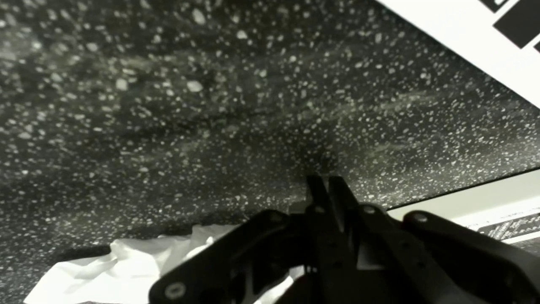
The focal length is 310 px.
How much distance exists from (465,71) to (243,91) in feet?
0.298

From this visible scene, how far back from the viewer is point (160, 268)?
0.554 feet

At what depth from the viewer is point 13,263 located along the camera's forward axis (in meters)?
0.191

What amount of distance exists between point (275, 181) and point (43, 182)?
0.108 meters

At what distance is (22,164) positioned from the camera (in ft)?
0.418

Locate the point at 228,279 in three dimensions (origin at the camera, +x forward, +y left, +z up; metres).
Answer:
(0.092, 0.013, -0.037)

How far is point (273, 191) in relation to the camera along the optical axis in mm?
174

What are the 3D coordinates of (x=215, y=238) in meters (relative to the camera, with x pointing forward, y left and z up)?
(0.184, 0.033, -0.050)

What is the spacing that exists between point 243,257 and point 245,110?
5.7 centimetres

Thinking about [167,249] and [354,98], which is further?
[167,249]

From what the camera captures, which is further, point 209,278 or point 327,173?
point 327,173

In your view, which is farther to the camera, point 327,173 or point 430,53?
point 327,173

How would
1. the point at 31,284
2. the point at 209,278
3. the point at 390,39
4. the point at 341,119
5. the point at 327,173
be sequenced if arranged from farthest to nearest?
the point at 31,284, the point at 327,173, the point at 341,119, the point at 390,39, the point at 209,278

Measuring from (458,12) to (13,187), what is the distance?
183mm

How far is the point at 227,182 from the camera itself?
0.160m

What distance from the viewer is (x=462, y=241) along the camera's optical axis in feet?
0.347

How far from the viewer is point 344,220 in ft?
0.458

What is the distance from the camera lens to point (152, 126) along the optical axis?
123 millimetres

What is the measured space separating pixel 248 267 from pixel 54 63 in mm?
89

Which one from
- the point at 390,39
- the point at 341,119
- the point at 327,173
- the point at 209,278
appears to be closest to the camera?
the point at 209,278

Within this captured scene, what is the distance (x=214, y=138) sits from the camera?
0.439ft

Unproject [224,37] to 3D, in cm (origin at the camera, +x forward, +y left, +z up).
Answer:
(9.9, 1.5, 3.7)

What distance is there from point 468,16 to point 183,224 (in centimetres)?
16.8
